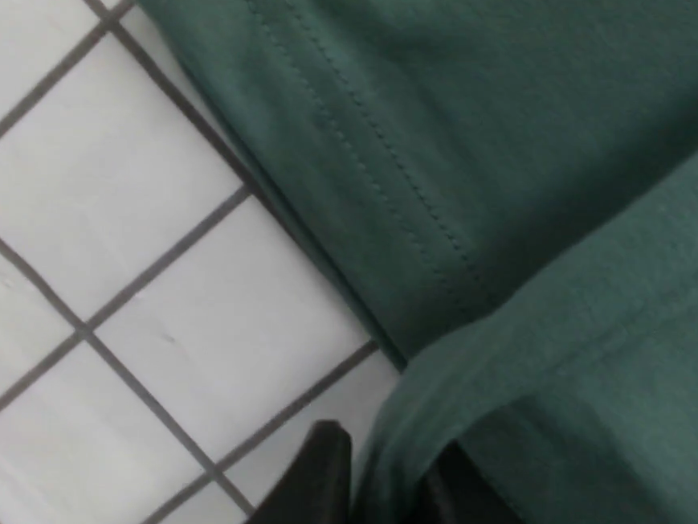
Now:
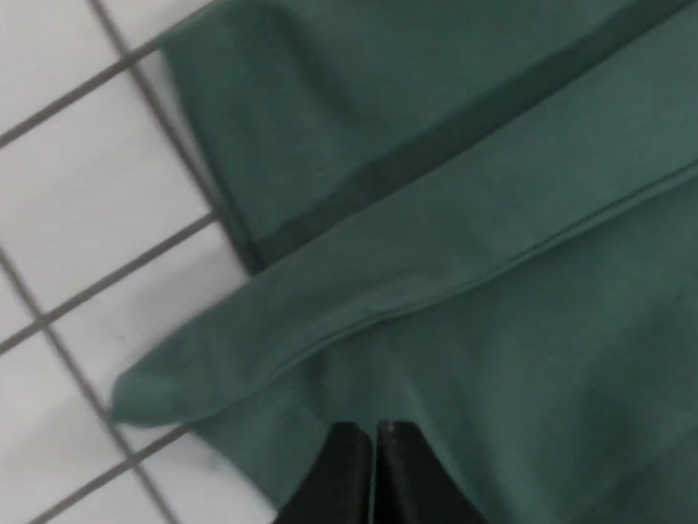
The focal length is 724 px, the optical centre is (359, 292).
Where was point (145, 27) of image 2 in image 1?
out of view
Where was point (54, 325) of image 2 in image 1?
[97, 333]
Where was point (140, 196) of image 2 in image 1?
[157, 177]
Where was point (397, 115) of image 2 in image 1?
[447, 27]
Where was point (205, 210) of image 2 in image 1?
[236, 183]
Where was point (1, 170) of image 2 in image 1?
[0, 171]
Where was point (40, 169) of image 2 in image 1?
[42, 163]
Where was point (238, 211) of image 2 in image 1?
[270, 178]
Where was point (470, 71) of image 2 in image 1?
out of view
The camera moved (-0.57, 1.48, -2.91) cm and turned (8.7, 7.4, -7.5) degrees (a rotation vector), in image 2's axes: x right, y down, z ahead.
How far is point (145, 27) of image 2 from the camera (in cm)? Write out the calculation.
Same point in image 1: out of view, so can't triangulate
Estimated depth ~ 16.5 cm
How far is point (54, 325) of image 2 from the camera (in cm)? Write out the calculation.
Same point in image 1: (97, 333)
Lens distortion: small
With the camera's turn undone = (97, 333) rotated by (-8.7, -7.4, 7.5) degrees = (-31, 407)
Parallax in x = -31 - 54 = -85 px
Pixels from centre = -31 - 359 = -390 px
Depth = (focal length * move right - pixels from centre * move ahead) / parallax = (724 * (-0.57) - (-390) * (-2.91)) / (-85) = (-412.68 - 1134.9) / (-85) = -1547.58 / (-85) = 18.2 cm
